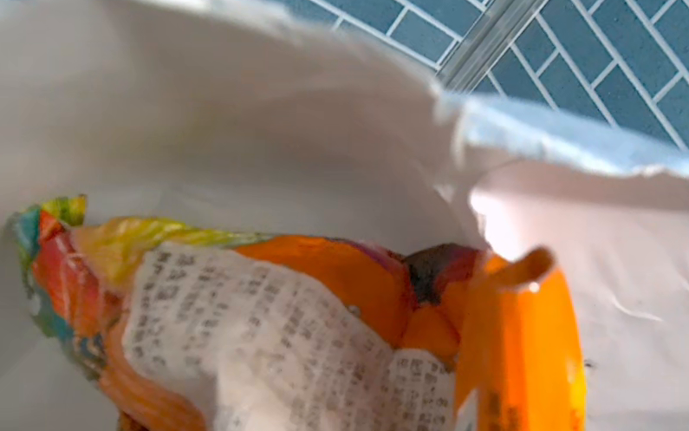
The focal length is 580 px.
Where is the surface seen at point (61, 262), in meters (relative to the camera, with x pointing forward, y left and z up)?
(0.108, 0.043, -0.008)

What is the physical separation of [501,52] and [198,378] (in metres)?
0.715

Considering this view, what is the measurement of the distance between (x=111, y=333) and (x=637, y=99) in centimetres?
64.3

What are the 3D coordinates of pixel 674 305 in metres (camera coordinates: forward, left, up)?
(0.088, -0.055, -0.013)

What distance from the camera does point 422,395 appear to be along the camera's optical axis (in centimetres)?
8.4

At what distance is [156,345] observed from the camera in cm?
9.3

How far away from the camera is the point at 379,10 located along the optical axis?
66.3 cm

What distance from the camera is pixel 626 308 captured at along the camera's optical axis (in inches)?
3.56

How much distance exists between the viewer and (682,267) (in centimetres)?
8.6

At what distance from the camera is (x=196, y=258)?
3.88 inches

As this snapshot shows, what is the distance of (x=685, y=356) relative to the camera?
9.0 cm

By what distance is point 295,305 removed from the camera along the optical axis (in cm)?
9.2

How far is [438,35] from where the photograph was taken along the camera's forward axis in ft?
2.374

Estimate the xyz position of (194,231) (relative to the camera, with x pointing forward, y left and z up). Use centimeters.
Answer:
(10.3, 2.2, -0.4)

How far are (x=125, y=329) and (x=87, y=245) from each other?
0.016 meters
